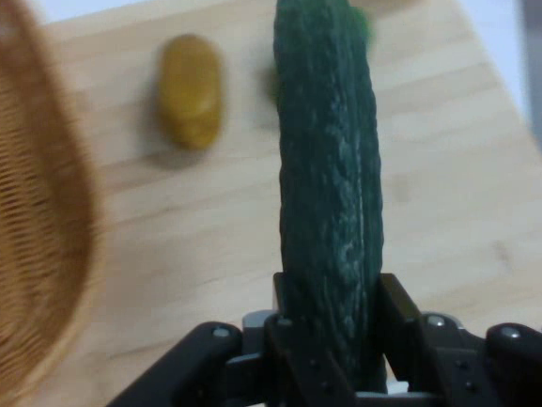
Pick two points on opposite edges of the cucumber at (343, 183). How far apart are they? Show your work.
Physical span ~ 2.9 cm
Opposite edges: (280, 186), (380, 182)
Apparent span = sqrt((380 - 280)**2 + (186 - 182)**2) = 100 px
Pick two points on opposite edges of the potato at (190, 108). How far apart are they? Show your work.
Physical span ~ 8.4 cm
Opposite edges: (190, 34), (190, 150)
Apparent span = 150 - 34 = 116 px
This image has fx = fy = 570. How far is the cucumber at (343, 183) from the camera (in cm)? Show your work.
Distance from the camera = focal length * physical span / apparent span = 570 * 2.9 / 100 = 16.5 cm
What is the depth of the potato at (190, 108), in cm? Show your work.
Distance from the camera = focal length * physical span / apparent span = 570 * 8.4 / 116 = 41.3 cm
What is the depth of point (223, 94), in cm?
41.7
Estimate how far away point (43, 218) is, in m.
0.420
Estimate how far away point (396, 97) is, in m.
0.469
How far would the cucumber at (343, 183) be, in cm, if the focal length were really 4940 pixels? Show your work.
Distance from the camera = focal length * physical span / apparent span = 4940 * 2.9 / 100 = 143.3 cm
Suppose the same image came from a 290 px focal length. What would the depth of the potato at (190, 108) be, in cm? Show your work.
Distance from the camera = focal length * physical span / apparent span = 290 * 8.4 / 116 = 21.0 cm
